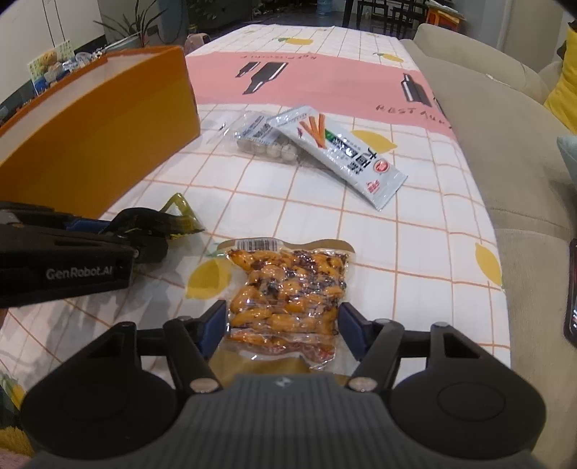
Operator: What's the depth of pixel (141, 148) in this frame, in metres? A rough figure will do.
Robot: 0.23 m.
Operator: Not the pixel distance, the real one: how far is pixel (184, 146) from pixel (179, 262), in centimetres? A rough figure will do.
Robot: 16 cm.
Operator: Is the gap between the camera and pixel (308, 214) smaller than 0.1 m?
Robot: No.
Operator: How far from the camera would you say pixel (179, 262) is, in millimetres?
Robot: 191 mm.
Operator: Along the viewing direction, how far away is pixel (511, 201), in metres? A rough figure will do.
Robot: 0.23 m.
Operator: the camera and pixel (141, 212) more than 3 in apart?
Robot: Yes.
